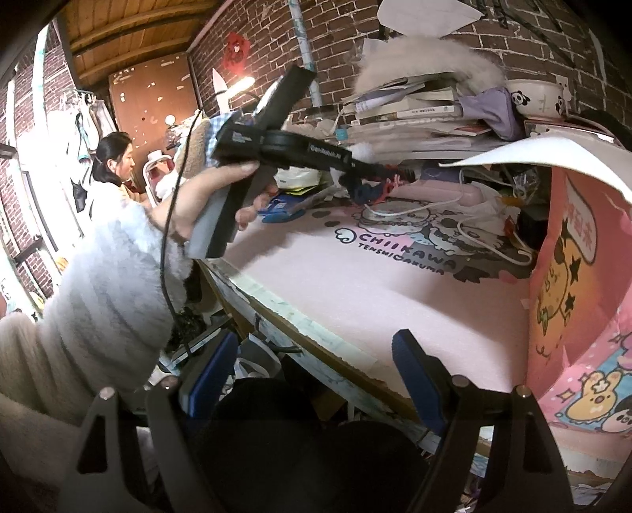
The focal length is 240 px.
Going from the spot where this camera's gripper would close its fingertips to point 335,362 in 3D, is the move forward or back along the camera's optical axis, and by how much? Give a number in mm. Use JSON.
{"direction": "forward", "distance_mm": 43}

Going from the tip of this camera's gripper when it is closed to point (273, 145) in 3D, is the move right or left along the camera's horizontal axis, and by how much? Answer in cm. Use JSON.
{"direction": "left", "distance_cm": 3.6}

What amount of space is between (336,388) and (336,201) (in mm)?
288

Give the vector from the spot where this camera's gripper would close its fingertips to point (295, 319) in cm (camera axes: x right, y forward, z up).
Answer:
(-1.8, 8.0, -0.8)

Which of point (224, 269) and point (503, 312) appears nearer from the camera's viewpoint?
point (503, 312)

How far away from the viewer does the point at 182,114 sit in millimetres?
1280

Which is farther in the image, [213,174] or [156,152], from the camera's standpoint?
[156,152]

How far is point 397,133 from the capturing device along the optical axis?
364mm

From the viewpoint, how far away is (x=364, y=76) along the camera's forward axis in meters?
0.440

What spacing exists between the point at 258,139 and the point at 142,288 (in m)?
0.177

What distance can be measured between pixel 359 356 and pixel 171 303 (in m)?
0.196

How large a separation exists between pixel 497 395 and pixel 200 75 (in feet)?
6.739

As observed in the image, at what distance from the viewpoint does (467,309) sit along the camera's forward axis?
0.554 ft

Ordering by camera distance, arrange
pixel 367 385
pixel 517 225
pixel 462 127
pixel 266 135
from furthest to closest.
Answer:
pixel 462 127 > pixel 517 225 > pixel 266 135 > pixel 367 385

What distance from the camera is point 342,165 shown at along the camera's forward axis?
21.1cm

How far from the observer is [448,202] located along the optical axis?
0.293m

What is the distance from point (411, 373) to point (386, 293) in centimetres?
12.2

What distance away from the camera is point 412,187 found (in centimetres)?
32.7

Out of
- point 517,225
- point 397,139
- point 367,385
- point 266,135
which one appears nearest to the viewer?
point 367,385

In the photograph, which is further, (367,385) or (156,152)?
(156,152)

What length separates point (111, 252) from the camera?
169 mm

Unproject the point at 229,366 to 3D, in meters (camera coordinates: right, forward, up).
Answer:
(-0.039, 0.099, -0.045)

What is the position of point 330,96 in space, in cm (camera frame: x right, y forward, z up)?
(5.5, 74.1, 64.1)

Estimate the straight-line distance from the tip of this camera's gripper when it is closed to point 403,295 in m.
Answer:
0.105

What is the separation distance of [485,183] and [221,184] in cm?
38.9

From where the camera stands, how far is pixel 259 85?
934 millimetres

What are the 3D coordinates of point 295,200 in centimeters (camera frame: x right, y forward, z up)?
(-3.6, 43.8, 12.5)
